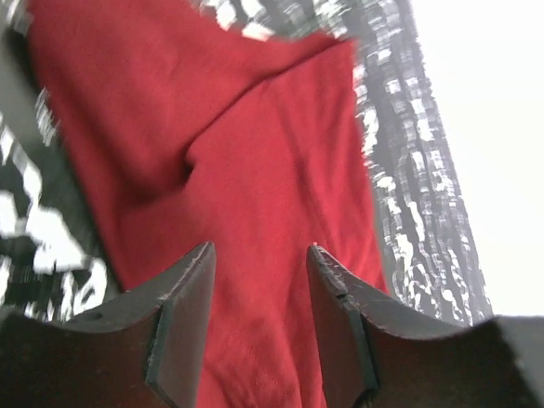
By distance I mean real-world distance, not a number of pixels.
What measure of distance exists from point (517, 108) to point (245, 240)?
54.9cm

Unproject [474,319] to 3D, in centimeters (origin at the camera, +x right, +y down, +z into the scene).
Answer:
(31.6, 18.0, 56.3)

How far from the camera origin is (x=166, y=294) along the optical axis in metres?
0.09

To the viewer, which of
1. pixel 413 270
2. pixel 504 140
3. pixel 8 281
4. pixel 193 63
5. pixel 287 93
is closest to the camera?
pixel 8 281

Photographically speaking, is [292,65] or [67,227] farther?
[292,65]

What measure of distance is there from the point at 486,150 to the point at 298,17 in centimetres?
45.0

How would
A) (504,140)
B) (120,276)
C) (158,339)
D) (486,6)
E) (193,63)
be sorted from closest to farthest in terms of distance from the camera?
(158,339) < (120,276) < (193,63) < (486,6) < (504,140)

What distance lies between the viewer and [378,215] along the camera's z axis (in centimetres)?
37.7

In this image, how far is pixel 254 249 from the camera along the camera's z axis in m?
0.23

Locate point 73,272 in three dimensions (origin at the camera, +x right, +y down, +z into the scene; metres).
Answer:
(-0.088, 0.031, 0.158)

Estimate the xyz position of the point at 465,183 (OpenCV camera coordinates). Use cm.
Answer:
(32.8, -3.5, 61.7)

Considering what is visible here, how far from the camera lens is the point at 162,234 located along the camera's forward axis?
0.18m

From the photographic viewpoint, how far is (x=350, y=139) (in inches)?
12.94

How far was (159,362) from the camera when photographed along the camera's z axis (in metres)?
0.08

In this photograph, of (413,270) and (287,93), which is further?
(413,270)

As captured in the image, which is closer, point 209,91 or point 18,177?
point 18,177

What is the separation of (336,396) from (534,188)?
0.65m

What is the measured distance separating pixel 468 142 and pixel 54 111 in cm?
63.1

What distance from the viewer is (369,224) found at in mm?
328

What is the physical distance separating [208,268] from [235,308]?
7.4cm

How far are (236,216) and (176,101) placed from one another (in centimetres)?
7.3

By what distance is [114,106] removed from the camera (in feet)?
0.55

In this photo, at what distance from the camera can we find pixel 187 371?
0.338 ft
